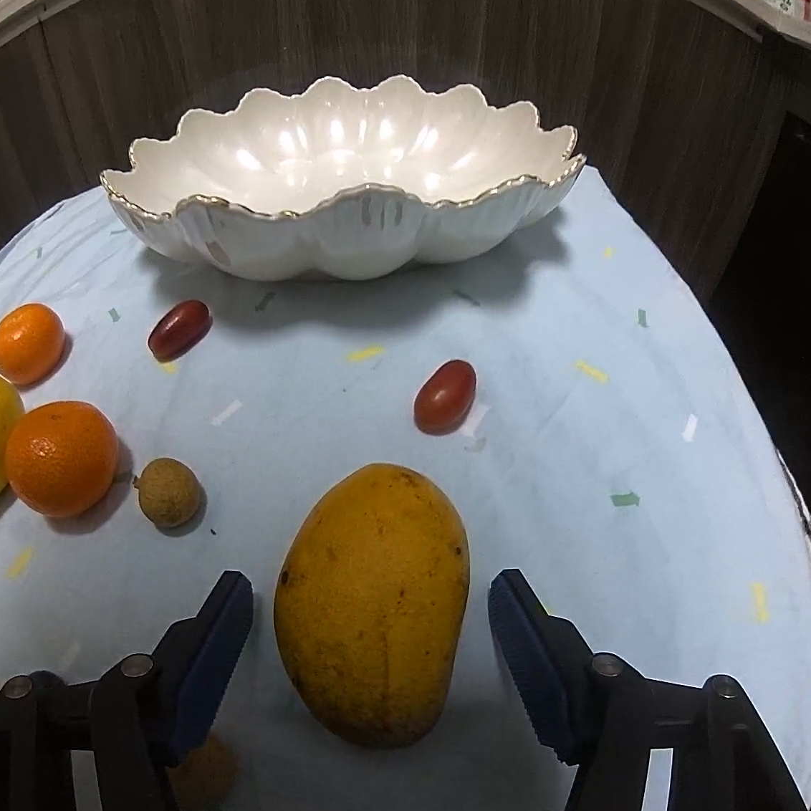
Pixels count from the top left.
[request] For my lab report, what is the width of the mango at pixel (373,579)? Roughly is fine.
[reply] 5 centimeters
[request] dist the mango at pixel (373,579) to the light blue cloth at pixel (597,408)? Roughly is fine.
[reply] Straight line: 12 centimeters.
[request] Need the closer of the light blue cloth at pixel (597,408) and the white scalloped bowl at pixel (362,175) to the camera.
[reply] The light blue cloth is in front.
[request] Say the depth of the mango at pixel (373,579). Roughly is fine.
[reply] Approximately 10 centimeters.
